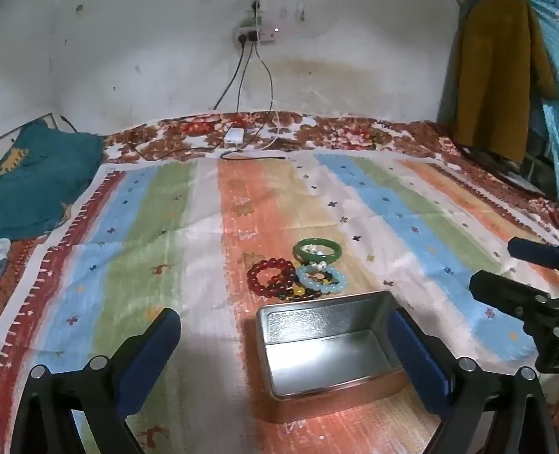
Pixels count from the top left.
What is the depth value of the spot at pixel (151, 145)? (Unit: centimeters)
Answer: 82.0 centimeters.
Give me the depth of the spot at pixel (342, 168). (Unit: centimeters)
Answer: 73.9 centimeters.
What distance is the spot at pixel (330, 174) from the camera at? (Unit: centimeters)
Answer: 68.4 centimeters.
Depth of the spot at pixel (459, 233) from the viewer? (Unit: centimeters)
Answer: 47.5 centimeters.
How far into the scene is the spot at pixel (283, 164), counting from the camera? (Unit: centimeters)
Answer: 72.4 centimeters.
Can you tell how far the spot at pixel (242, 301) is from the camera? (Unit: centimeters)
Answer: 30.7 centimeters.
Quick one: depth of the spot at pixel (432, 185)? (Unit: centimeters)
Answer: 71.7 centimeters.
